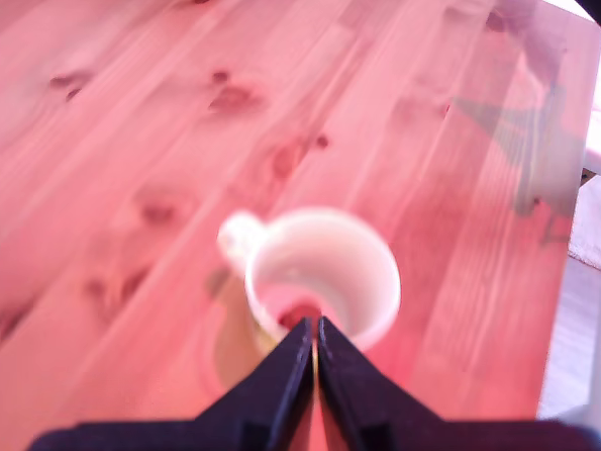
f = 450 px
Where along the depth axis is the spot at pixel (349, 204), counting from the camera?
0.361 m
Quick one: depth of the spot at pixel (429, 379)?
0.303 m
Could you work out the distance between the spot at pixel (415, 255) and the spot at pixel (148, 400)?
0.210 m
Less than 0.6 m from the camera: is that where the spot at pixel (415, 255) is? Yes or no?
Yes
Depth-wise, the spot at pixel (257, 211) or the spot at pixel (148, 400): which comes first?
The spot at pixel (148, 400)
